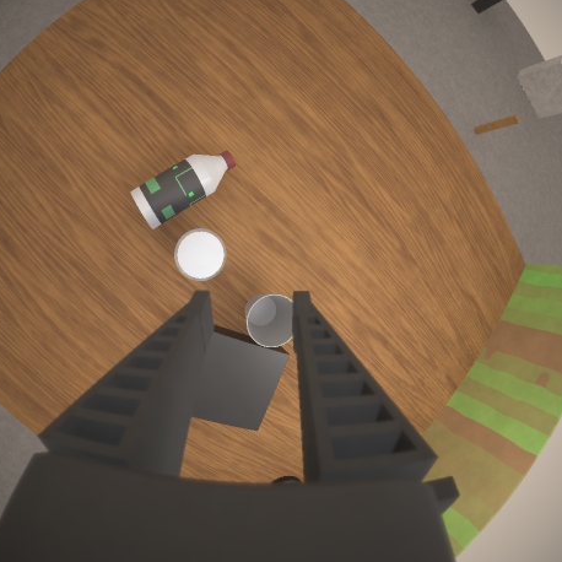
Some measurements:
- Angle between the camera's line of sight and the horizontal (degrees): 71
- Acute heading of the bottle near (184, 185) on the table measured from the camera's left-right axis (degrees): 31
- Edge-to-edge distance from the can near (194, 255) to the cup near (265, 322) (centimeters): 7.4
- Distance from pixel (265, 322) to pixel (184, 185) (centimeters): 26.5
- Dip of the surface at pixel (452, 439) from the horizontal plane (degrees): 90
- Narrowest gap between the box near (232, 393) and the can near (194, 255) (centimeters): 7.5
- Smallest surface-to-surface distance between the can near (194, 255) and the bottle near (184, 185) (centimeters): 3.3
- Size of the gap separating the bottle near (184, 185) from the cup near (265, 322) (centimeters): 17.2
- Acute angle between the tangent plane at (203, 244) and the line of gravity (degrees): 90
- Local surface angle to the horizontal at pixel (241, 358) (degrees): 0
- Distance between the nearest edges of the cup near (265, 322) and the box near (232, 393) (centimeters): 1.2
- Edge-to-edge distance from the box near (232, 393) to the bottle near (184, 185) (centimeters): 15.5
